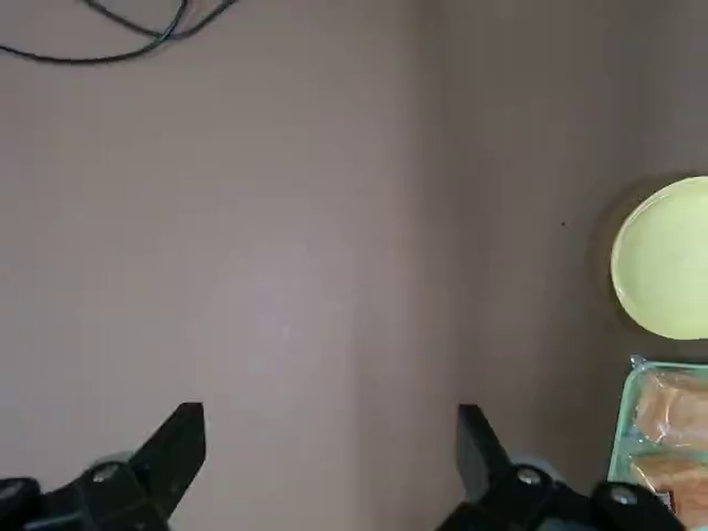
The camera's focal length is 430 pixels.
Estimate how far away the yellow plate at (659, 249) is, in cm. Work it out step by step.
True size ≈ 16.7 cm
Edges: (659, 190), (659, 334)
Apparent size = 334 - 190 = 144 px
Depth = focal length × true size / apparent size = 430 × 16.7 / 144 = 49.9 cm
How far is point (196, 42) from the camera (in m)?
0.478
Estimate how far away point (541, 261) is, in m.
0.502
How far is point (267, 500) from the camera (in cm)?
57.3
